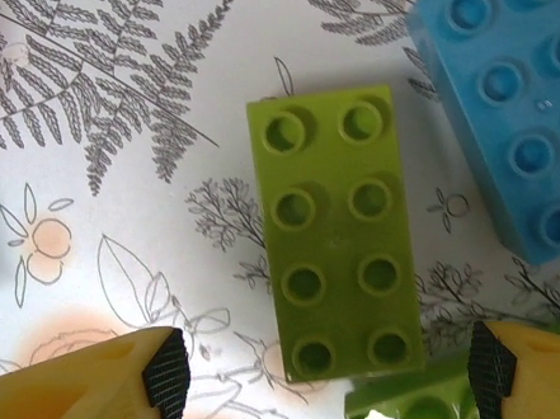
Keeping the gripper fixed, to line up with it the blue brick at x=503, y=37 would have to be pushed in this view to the left.
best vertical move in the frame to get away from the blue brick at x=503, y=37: down
